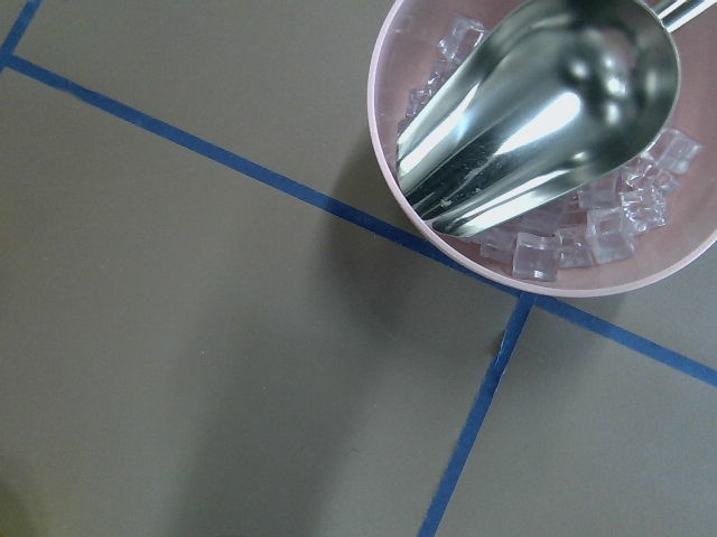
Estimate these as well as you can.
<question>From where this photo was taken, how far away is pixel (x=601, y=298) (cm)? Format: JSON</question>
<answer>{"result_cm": 34.4}</answer>
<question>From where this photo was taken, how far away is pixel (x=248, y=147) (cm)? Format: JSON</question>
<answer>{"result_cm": 35.5}</answer>
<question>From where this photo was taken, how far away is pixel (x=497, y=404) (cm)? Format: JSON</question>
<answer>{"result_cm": 33.5}</answer>
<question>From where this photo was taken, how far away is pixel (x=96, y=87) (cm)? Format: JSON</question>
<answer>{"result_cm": 36.0}</answer>
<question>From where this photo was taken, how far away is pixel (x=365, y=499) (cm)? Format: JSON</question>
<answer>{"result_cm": 32.8}</answer>
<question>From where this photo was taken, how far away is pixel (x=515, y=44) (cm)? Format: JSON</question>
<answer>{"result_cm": 27.4}</answer>
